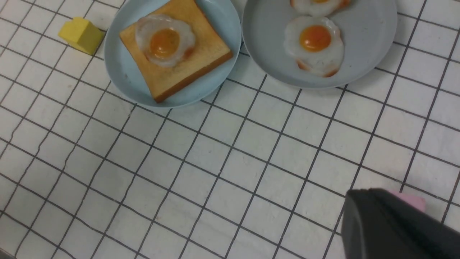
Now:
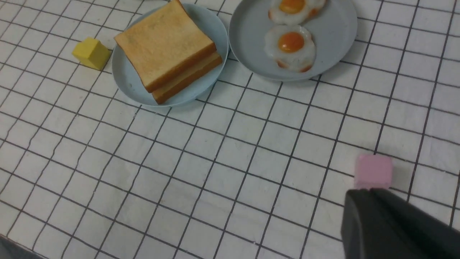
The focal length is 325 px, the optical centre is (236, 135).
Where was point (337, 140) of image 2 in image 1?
[361, 165]
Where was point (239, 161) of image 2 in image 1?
[246, 179]
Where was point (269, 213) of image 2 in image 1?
[277, 245]
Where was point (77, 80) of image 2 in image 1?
[65, 64]
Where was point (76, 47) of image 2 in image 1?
[63, 27]
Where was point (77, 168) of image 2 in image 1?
[65, 170]
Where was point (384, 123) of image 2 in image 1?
[417, 150]
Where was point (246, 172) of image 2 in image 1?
[254, 194]
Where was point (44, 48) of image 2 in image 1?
[28, 22]
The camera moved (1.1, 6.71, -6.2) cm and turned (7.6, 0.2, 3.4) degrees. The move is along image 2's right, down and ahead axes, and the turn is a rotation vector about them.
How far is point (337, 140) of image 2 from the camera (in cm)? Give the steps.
Match in image 1: (361, 165)
Lens distortion: small
Without the rotation = (361, 165) rotated by (-7.6, -0.2, -3.4) degrees = (365, 202)
Shift in y = 202 - 140 = 62 px
Pixels from centre = 202 - 135 = 67 px
Depth = (focal length * move down - pixels from centre * move ahead) / shift = (325 * 6.71 - 67 * (-6.2)) / 62 = (2180.75 - (-415.4)) / 62 = 2596.15 / 62 = 41.9 cm
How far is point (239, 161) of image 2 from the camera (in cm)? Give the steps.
Match in image 1: (246, 179)
Lens distortion: small
Without the rotation = (246, 179) rotated by (-7.6, -0.2, -3.4) degrees = (249, 223)
Shift in y = 223 - 161 = 62 px
Pixels from centre = 223 - 135 = 88 px
Depth = (focal length * move down - pixels from centre * move ahead) / shift = (325 * 6.71 - 88 * (-6.2)) / 62 = (2180.75 - (-545.6)) / 62 = 2726.35 / 62 = 44.0 cm
